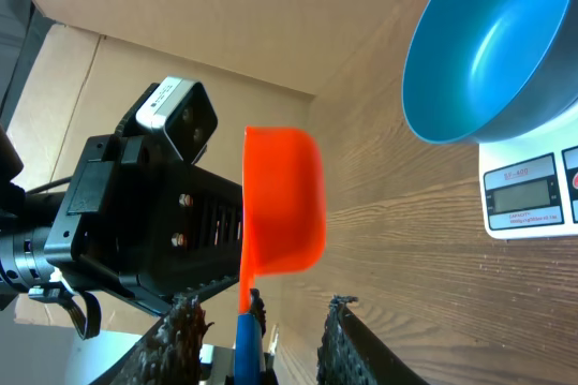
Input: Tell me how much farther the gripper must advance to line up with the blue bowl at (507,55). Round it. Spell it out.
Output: Twenty-seven centimetres
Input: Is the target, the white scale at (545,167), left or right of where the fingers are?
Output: Right
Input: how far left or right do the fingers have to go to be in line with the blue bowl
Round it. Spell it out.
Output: Twenty-two centimetres right
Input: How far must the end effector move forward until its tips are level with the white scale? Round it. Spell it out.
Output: Nineteen centimetres
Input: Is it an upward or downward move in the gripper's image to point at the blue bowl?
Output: Up
